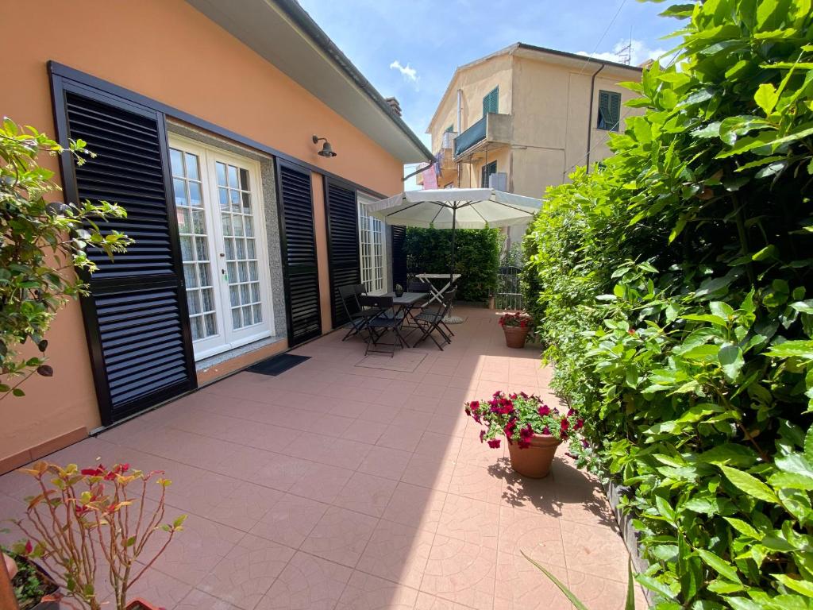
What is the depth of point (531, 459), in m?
2.232
